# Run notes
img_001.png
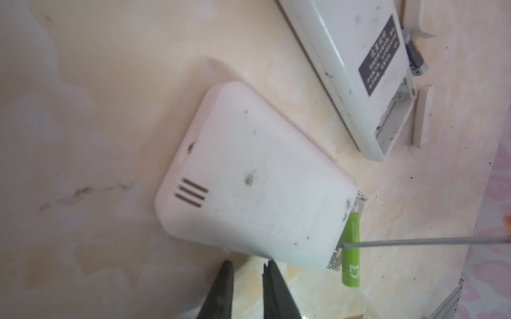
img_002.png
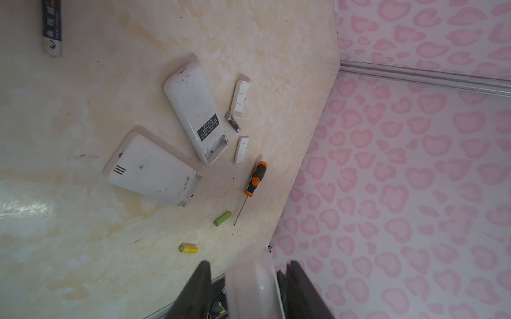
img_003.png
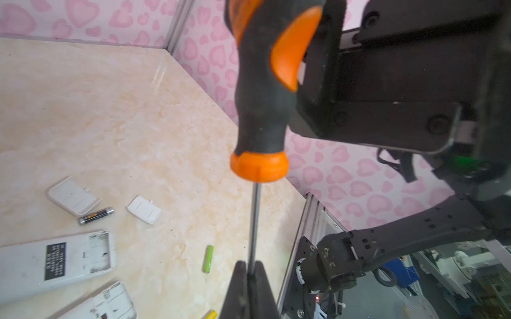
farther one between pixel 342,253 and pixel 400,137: Pixel 342,253.
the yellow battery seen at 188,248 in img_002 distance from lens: 0.341 m.
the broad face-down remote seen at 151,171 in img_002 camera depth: 0.220 m.
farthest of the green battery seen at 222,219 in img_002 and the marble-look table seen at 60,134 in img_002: The green battery.
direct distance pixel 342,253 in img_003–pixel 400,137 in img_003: 0.369 m.
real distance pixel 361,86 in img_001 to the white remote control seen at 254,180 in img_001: 0.071 m.
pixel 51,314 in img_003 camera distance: 0.214 m.
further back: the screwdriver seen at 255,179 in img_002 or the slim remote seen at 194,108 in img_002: The screwdriver.
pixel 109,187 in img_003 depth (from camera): 0.326 m.
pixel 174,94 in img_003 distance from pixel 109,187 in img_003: 0.338 m.
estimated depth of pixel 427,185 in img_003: 0.614 m.
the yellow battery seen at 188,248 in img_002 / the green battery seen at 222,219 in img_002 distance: 0.086 m.
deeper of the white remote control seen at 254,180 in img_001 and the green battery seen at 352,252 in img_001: The green battery.
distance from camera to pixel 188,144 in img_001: 0.065 m.
